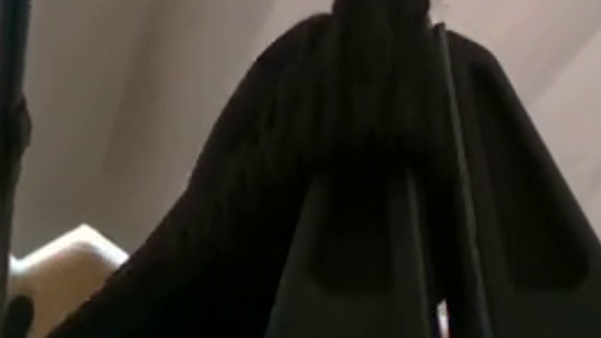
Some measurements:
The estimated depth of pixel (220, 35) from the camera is 86.7 centimeters.
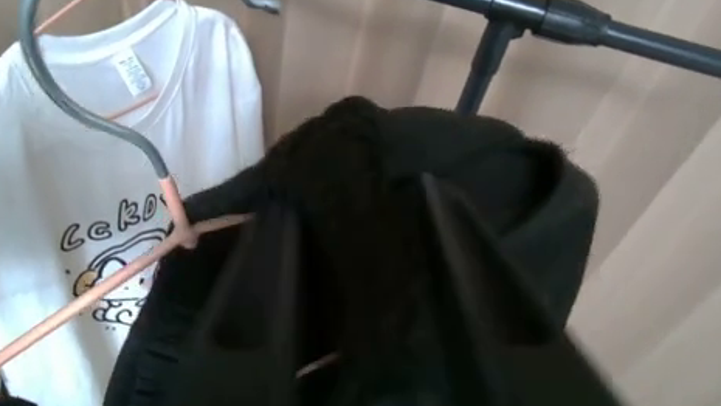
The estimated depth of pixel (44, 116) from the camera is 46.0 centimeters.
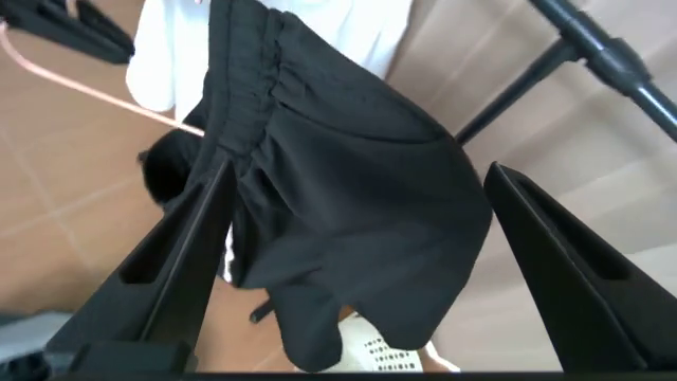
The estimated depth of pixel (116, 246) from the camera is 111.9 centimeters.
